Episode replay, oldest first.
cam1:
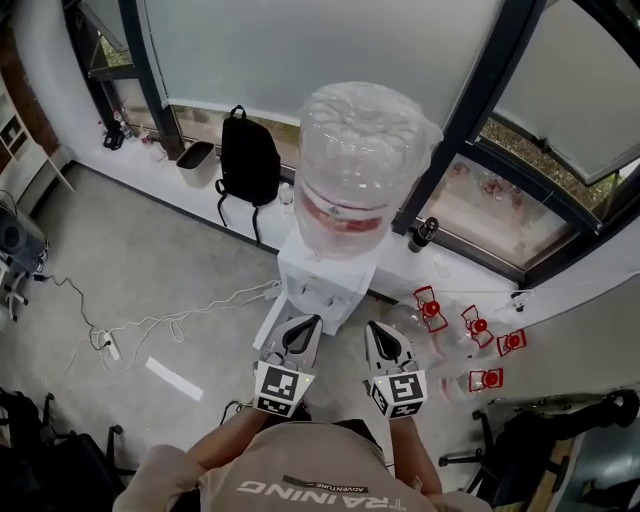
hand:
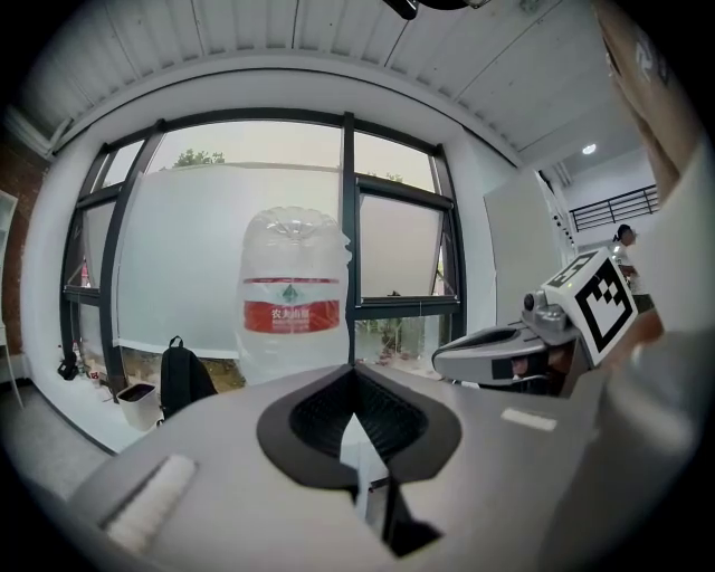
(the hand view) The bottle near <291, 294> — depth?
28.3cm, roughly.
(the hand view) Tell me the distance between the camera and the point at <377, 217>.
About 113.5cm.
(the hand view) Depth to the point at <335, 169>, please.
Around 104.4cm.
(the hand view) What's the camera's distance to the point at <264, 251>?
I'd estimate 28.6cm.
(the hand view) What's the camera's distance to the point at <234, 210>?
Depth: 84.5cm.
